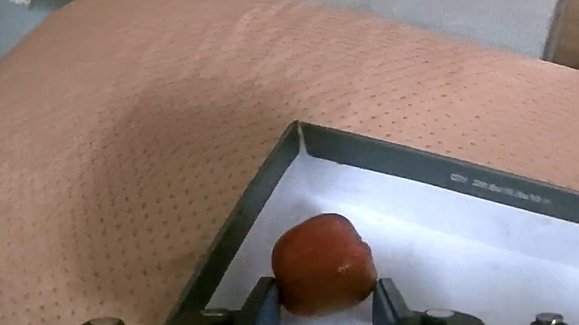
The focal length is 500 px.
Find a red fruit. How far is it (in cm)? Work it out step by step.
Position in the image: (322, 262)
Edge pixels: (309, 219), (336, 310)
Size in the image = sqrt((336 - 309)^2 + (310 - 219)^2) = 95 px
Physical size: about 2.8 cm
Depth = focal length * physical size / size in the image = 500 * 2.8 / 95 = 14.7 cm
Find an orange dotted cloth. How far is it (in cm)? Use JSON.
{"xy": [74, 187], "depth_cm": 21.5}
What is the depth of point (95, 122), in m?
0.244
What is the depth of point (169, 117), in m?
0.244
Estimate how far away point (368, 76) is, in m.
0.264
